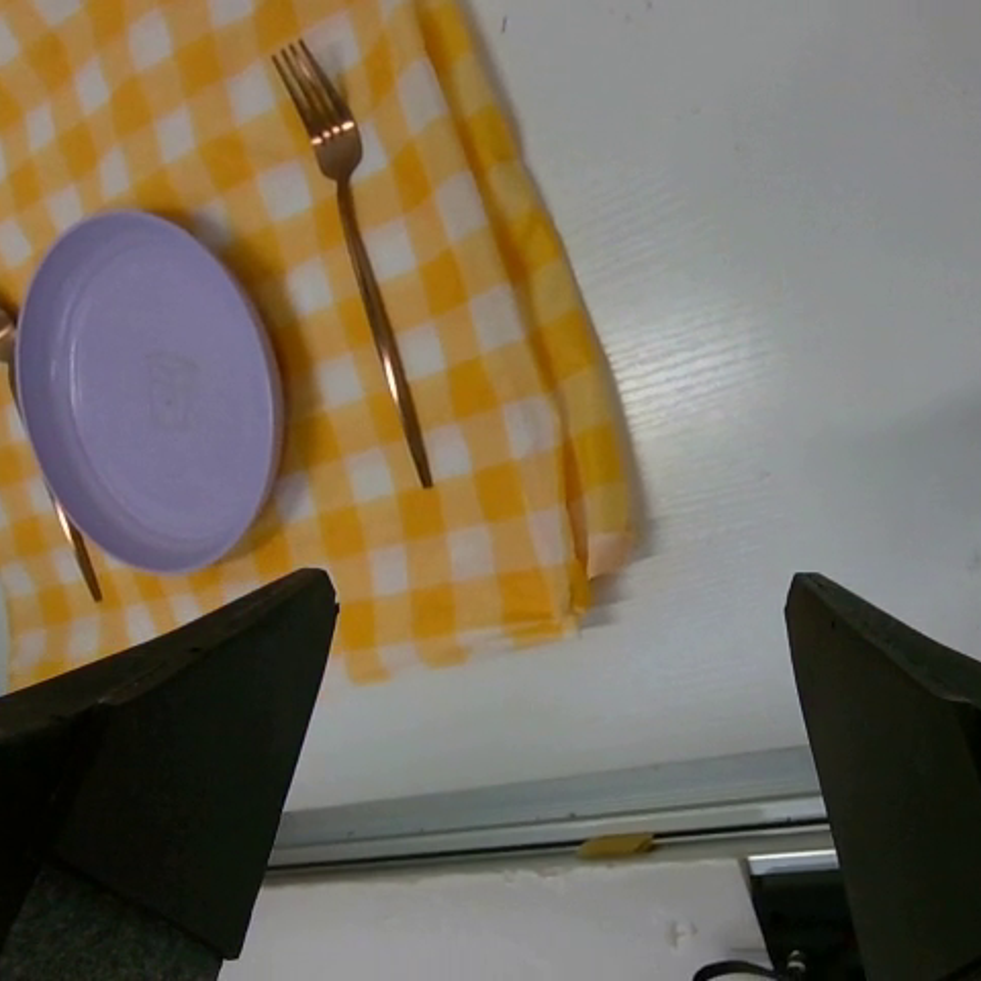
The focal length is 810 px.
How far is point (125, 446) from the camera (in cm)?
47.7
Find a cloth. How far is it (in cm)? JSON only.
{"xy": [64, 111], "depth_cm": 45.0}
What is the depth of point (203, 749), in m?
0.101
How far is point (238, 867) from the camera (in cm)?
11.1
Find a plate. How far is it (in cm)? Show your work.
Pixel: (146, 358)
Edge pixels: (81, 221), (216, 559)
Size in pixels = √((216 − 81)² + (559 − 221)²) = 364 px
Real size ≈ 19.6 cm
Depth = focal length × real size ÷ size in pixels = 810 × 19.6 ÷ 364 = 43.6 cm
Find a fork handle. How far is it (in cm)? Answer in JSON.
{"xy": [372, 301], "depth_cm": 38.9}
